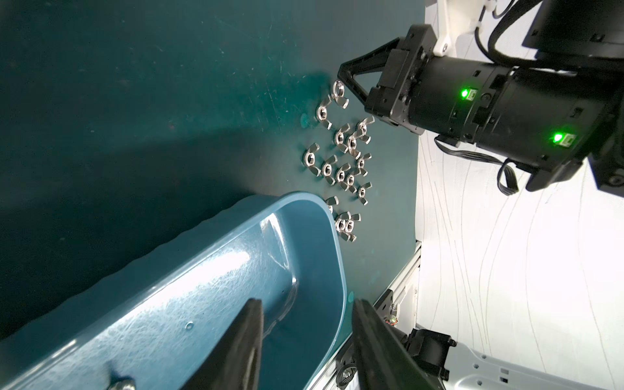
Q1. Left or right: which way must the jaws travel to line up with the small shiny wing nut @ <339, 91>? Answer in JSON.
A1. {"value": "right"}

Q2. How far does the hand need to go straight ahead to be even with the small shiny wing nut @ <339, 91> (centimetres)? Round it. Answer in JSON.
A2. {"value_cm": 23}

